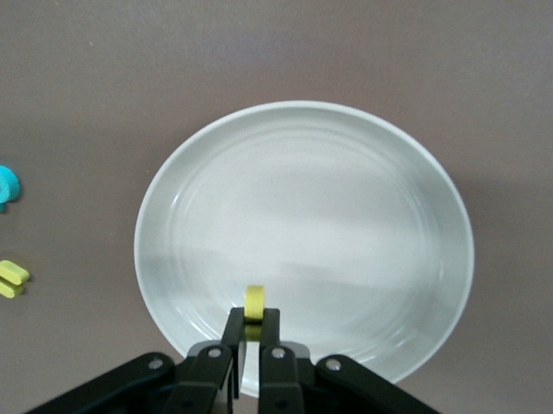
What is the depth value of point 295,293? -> Maybe 22.6 centimetres.
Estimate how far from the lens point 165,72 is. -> About 19.3 centimetres from the camera.
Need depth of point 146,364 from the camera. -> The camera is 10.8 centimetres from point 146,364.
